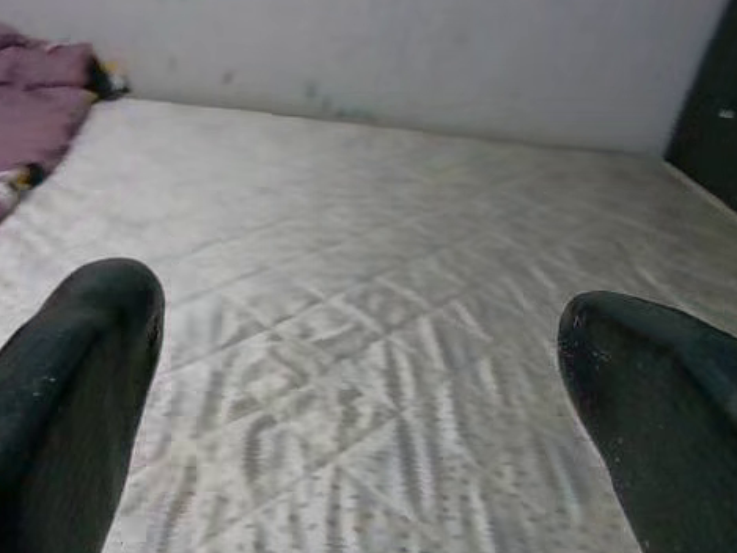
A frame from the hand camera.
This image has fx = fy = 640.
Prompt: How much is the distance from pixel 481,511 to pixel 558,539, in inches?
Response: approx. 2.6 in

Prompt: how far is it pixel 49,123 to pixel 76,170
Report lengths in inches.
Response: approx. 5.2 in

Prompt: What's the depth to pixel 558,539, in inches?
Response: approx. 21.5 in

